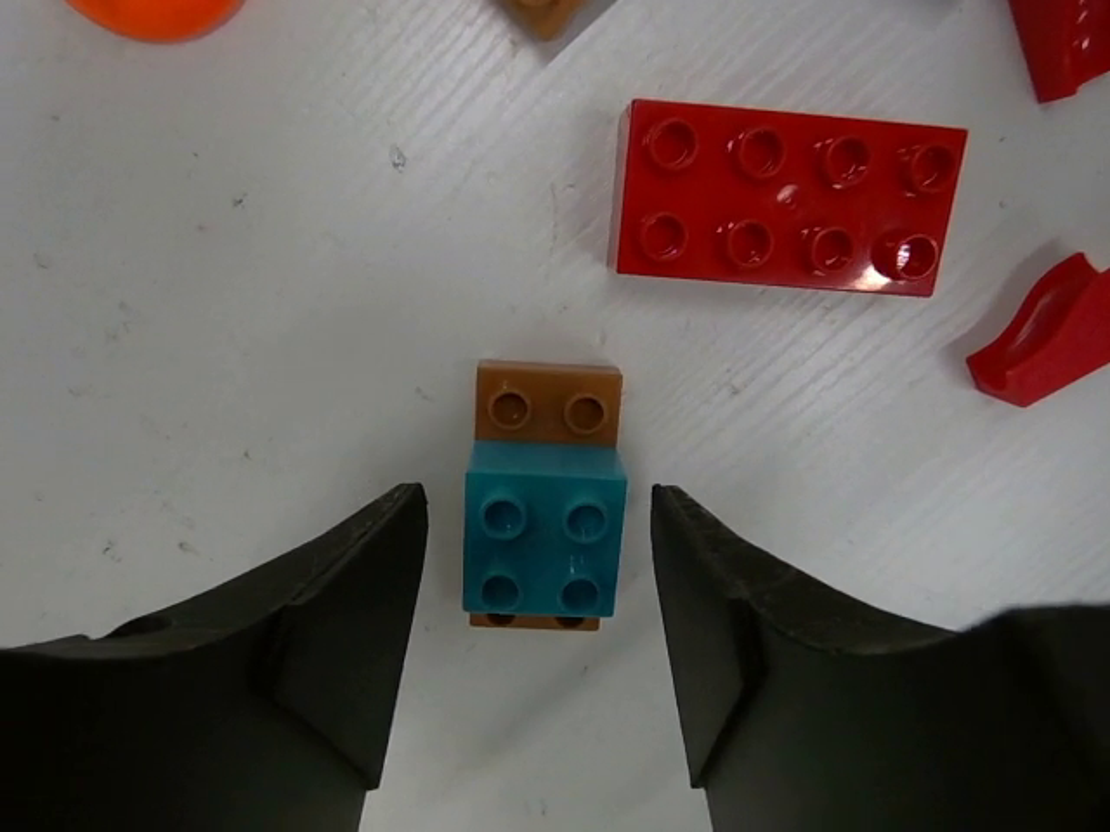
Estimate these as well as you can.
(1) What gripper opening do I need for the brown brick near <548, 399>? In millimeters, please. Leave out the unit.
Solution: 17
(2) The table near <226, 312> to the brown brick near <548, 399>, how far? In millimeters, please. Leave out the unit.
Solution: 74
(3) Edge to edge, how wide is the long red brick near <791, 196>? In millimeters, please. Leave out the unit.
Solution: 32
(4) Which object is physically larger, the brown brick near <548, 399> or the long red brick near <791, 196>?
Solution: long red brick
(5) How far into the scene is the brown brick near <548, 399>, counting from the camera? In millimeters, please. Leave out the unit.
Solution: 145
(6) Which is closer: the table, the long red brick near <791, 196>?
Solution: long red brick
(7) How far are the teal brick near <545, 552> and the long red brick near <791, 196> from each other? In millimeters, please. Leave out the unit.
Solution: 83
